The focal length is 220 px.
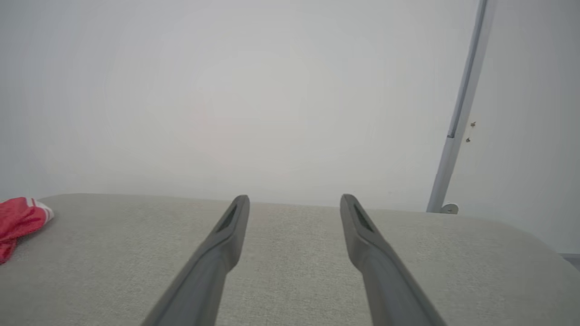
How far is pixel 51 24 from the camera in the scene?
469 mm

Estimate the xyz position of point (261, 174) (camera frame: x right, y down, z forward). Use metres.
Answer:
(-0.066, 0.031, 0.554)

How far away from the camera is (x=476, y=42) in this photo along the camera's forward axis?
16.74 inches

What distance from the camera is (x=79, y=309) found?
0.793 feet

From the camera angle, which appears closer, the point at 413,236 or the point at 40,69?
the point at 413,236

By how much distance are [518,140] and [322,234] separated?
528 millimetres

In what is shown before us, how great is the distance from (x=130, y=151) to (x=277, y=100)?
1.339ft

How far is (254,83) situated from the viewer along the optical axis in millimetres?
479

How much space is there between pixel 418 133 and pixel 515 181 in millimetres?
299

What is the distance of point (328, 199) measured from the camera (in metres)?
0.557

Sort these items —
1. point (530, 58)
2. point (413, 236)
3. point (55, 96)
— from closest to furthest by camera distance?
point (413, 236), point (530, 58), point (55, 96)

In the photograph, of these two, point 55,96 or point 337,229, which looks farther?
point 55,96

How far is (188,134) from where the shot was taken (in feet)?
1.757

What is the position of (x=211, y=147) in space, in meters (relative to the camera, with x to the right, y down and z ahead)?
(-0.185, -0.034, 0.541)

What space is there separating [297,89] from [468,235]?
15.55 inches

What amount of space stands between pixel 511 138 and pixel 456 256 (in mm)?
395

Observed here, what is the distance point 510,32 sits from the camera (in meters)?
0.417

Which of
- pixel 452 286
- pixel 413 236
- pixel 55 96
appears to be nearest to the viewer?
pixel 452 286

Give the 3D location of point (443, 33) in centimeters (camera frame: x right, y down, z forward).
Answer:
(29.6, -24.4, 41.5)

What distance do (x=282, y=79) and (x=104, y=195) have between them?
18.62 inches

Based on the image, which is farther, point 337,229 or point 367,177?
point 367,177

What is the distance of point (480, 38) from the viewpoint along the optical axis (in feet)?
1.388

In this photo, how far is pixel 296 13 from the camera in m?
0.426
